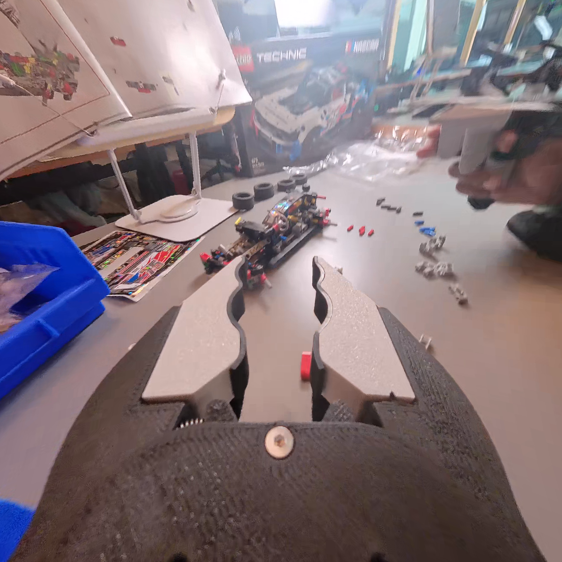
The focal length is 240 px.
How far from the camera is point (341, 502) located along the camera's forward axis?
4.2 cm

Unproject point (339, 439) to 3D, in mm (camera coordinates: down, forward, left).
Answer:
(34, 51, -12)

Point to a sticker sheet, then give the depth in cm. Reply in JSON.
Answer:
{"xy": [137, 261], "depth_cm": 36.4}

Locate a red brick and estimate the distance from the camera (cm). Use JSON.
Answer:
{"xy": [305, 364], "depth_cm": 19.9}

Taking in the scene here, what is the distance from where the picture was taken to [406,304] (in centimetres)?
24.9

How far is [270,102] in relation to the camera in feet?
1.824

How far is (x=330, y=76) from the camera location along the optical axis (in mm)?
572

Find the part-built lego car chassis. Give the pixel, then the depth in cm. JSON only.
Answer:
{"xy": [273, 231], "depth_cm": 30.1}

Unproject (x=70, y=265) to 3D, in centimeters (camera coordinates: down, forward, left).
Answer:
(-1.7, 25.1, 22.4)

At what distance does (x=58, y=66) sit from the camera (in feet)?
0.921

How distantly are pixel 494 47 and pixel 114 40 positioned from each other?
3.612 ft

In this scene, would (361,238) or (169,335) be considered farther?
(361,238)

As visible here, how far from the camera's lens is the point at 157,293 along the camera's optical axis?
0.985 ft

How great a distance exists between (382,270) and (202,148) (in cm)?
210.7

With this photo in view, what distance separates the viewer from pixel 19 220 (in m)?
1.804

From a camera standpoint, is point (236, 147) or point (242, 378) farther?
point (236, 147)

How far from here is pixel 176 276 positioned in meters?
0.325

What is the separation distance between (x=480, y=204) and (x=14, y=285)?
19.86 inches

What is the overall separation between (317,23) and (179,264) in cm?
67.7

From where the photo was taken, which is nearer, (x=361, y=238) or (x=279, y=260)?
(x=279, y=260)
